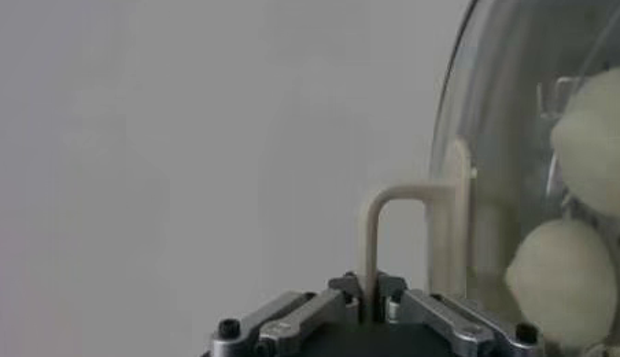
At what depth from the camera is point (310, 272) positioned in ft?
1.605

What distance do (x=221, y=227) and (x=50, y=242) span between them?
18.1 cm

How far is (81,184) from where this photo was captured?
49.7 centimetres

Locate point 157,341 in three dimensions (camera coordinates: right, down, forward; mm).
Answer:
(-162, 173, 497)

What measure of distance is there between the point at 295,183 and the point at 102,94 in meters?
0.226

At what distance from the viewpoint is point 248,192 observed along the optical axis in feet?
1.612

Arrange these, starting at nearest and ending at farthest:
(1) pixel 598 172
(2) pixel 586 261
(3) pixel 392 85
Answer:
(1) pixel 598 172
(2) pixel 586 261
(3) pixel 392 85

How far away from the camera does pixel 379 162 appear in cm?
48.3

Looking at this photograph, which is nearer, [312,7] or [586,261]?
[586,261]

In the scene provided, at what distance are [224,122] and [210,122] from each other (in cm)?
1.4

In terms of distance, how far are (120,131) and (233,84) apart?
130 millimetres

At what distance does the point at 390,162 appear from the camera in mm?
483

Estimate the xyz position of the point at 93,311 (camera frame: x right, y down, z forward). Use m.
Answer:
(-0.228, 0.140, 0.499)

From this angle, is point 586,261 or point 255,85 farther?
point 255,85

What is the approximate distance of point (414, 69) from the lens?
47.9cm

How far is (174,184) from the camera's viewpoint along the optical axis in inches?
19.44

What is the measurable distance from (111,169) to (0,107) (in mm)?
132

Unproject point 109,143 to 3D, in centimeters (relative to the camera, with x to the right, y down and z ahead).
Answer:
(-21.2, -3.7, 49.6)

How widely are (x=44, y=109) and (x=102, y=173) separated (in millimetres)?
91

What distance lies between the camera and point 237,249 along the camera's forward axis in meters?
0.492

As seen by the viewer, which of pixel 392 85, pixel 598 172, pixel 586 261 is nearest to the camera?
pixel 598 172

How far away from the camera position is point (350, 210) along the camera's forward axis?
0.486 metres
